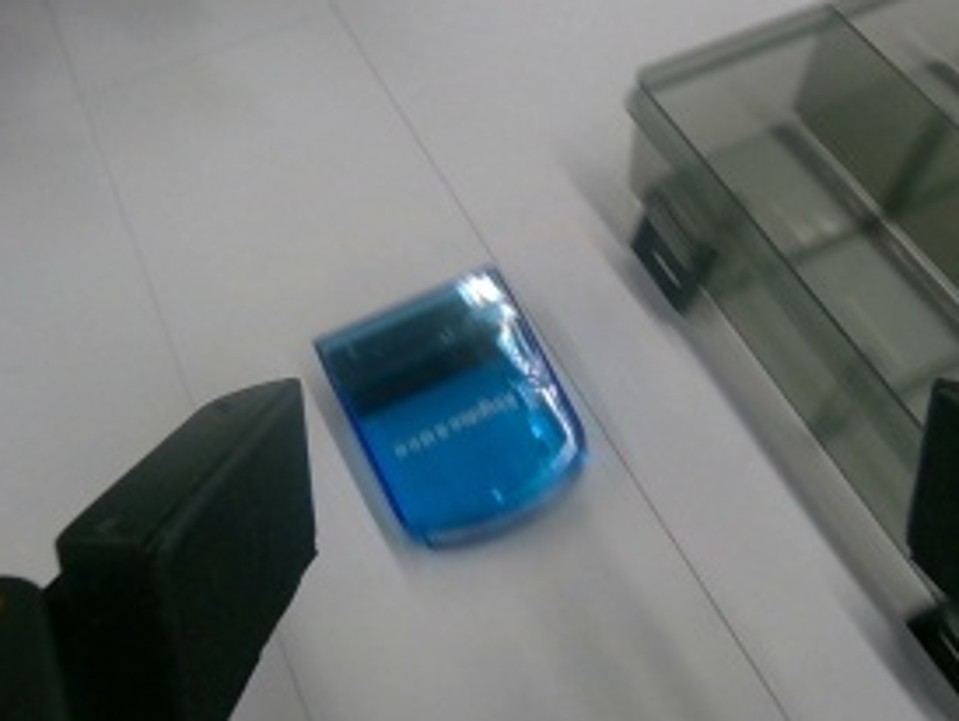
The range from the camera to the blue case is 17.8 cm.
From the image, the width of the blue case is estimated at 4.7 cm.
